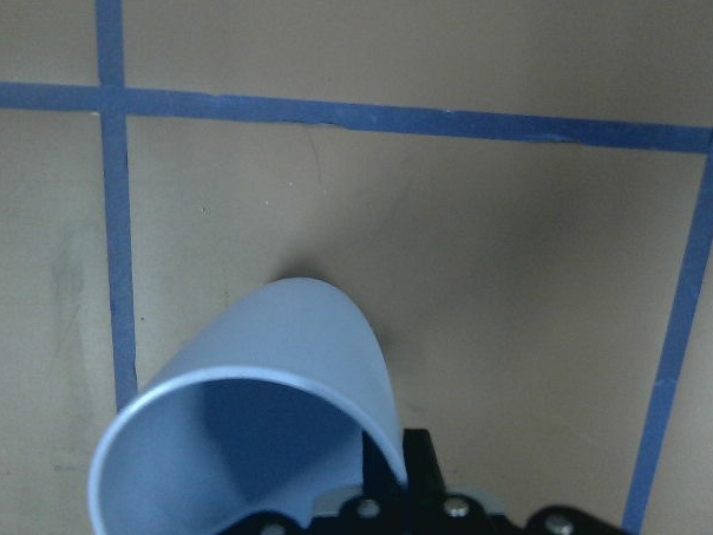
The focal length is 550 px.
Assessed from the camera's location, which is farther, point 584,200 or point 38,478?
point 38,478

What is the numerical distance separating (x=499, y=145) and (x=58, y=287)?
0.189 metres

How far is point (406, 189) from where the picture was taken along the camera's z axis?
0.215m

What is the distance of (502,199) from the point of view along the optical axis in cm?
21.5

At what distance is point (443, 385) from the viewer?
0.238 metres

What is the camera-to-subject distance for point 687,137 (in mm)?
207

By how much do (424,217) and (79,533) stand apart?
0.738 ft

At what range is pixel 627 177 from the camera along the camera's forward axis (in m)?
0.212

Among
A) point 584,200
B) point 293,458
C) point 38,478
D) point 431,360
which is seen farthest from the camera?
point 38,478

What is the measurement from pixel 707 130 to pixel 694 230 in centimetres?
3.9

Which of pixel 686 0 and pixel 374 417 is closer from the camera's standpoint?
pixel 374 417

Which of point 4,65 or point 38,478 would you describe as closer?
point 4,65

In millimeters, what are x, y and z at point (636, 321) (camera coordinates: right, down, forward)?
(117, 23, 228)

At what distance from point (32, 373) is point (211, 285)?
9.3 centimetres

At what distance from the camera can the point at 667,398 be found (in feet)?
0.781

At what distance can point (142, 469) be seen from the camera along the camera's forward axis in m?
0.151

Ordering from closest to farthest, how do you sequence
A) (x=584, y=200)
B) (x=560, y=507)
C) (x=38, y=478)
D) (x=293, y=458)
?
(x=560, y=507) → (x=293, y=458) → (x=584, y=200) → (x=38, y=478)

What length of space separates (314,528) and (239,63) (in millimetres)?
162

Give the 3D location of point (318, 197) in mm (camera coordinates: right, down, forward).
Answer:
(-15, -28, 217)

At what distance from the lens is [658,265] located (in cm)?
22.1

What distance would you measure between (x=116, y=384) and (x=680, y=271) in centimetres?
24.4

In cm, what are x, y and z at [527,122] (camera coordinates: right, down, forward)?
(6.4, -5.5, 20.7)

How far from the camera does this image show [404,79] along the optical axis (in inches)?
8.01
